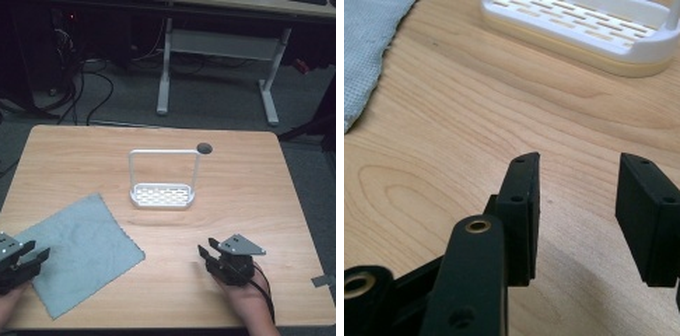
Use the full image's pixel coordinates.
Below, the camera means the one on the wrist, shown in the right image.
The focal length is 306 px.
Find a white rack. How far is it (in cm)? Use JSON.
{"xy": [587, 33], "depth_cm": 22.1}
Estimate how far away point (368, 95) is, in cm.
19.3
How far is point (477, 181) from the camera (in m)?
0.155
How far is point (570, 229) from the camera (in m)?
0.139
